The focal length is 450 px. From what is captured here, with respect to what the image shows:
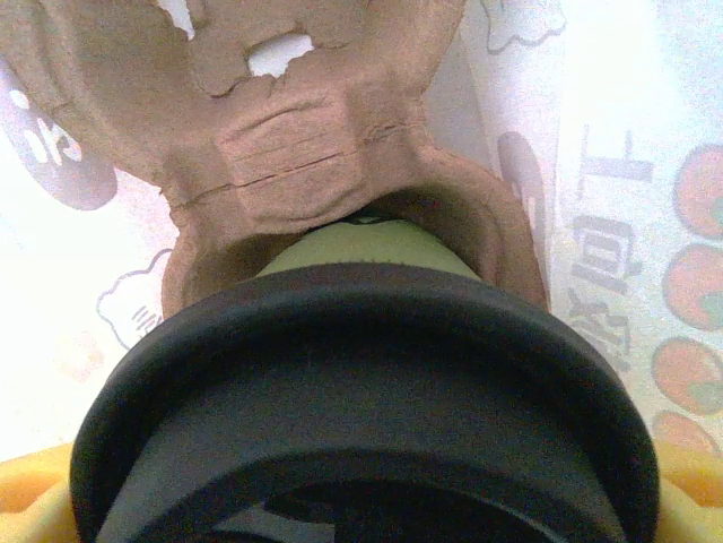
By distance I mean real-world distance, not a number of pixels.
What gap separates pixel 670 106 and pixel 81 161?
190mm

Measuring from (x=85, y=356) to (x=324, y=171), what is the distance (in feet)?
0.428

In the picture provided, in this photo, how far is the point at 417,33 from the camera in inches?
4.56

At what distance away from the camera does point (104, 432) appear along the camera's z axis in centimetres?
6.0

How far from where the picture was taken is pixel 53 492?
6.4 centimetres

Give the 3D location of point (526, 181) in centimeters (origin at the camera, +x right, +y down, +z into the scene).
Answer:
(5.5, -3.1, 14.7)

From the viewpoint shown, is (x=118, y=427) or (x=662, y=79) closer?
(x=118, y=427)

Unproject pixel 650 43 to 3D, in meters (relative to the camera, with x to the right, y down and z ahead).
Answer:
(0.086, -0.069, 0.131)

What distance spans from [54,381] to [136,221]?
0.083 m

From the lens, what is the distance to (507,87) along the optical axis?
0.136m

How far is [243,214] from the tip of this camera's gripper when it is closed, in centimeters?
7.1

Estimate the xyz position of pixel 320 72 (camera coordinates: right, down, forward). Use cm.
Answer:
(-1.1, -5.5, 12.0)

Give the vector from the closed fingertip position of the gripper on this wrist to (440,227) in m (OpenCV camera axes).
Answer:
(0.024, -0.050, 0.045)

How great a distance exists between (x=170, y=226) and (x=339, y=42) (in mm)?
83

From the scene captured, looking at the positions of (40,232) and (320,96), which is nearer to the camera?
(320,96)

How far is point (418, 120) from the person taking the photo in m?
0.119

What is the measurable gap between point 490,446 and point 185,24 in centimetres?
13.1

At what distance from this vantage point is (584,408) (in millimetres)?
63

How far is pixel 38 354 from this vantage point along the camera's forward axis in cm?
17.7

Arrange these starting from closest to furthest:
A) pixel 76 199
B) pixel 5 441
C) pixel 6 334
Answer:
pixel 76 199 → pixel 6 334 → pixel 5 441

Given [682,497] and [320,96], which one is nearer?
[682,497]

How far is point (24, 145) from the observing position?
0.478 feet

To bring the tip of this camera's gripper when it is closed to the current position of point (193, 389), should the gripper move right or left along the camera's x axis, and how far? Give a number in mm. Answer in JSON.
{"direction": "left", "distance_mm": 23}

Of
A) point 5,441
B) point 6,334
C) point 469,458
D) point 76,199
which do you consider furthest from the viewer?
point 5,441

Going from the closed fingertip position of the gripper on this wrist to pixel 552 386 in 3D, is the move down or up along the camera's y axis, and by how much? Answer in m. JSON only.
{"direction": "up", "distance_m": 0.020}

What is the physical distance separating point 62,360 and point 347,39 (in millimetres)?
163

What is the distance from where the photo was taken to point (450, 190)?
0.127 meters
